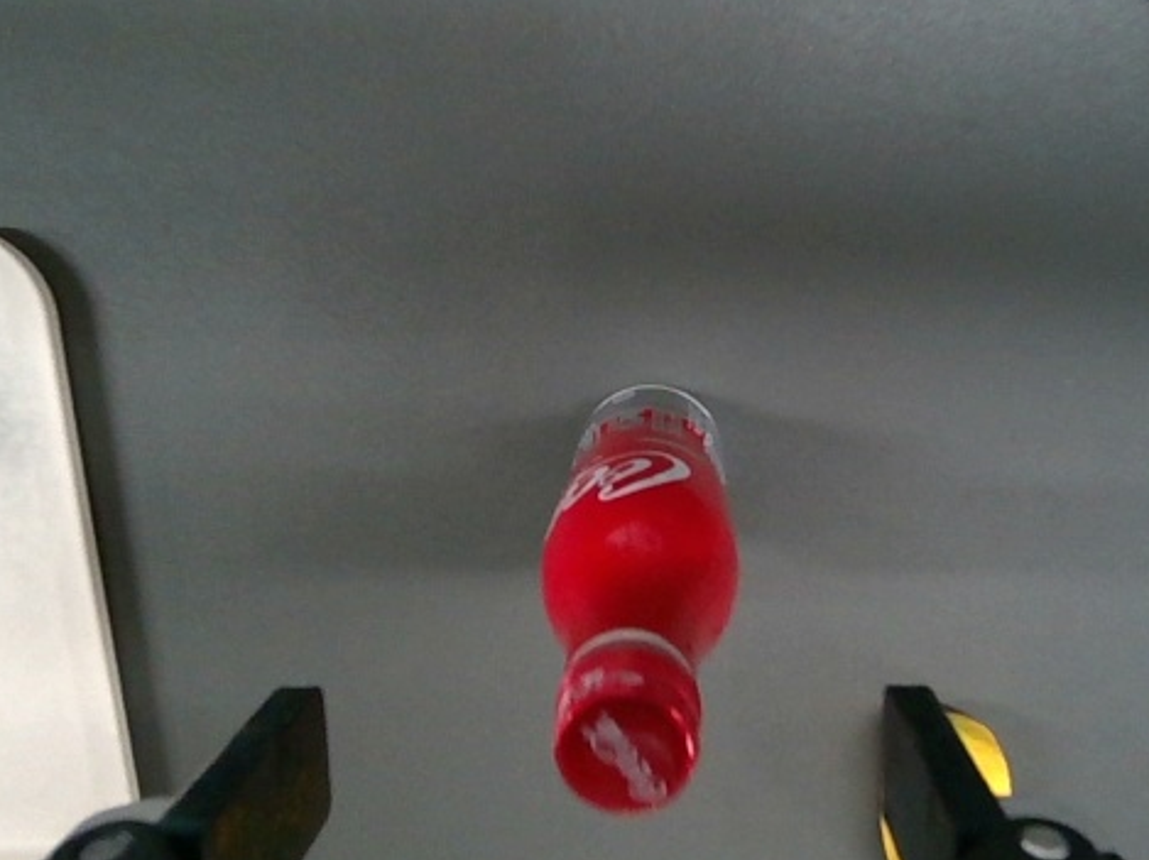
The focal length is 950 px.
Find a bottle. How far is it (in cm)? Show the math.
Position in the image: (638, 545)
Opposite edges: (545, 599), (733, 599)
Apparent size = 733 - 545 = 188 px
Real size ≈ 4.4 cm
Depth = focal length * real size / apparent size = 950 * 4.4 / 188 = 22.2 cm
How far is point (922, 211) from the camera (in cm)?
32.5
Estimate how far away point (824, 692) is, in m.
0.366
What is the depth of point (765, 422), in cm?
34.2
